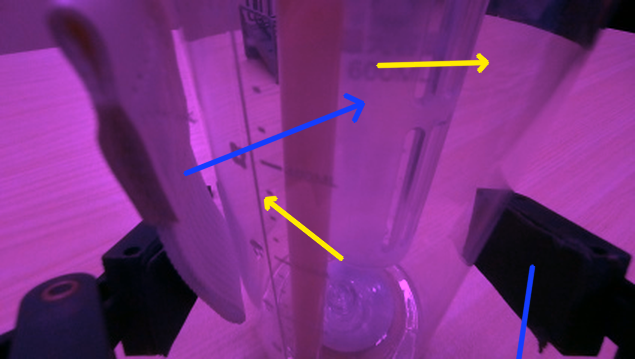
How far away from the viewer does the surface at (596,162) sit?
approx. 21.5 centimeters
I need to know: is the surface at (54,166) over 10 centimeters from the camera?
yes
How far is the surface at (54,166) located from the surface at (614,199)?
approx. 34.2 centimeters
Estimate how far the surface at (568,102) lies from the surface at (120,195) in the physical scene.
approx. 36.3 centimeters
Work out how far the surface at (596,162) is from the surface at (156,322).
approx. 26.9 centimeters
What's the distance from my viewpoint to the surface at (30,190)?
approx. 18.8 centimeters
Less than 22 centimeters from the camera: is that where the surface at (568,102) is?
no
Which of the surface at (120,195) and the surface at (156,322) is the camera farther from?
the surface at (120,195)
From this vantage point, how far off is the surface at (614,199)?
approx. 18.8 centimeters
